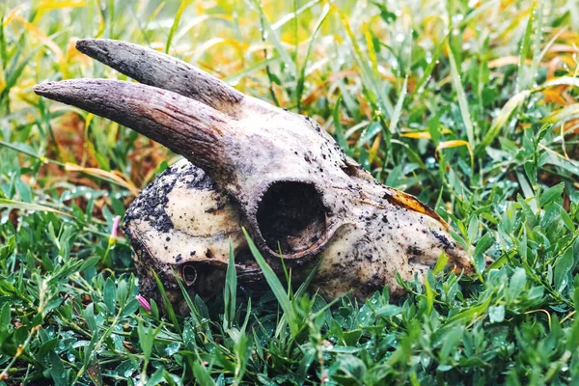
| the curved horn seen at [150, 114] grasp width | 2.4 cm |
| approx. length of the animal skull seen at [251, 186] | 24.3 cm |
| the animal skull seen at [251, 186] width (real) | 11.5 cm |
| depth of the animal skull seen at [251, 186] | 45.9 cm |
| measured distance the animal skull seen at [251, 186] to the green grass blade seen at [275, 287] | 5.6 cm |
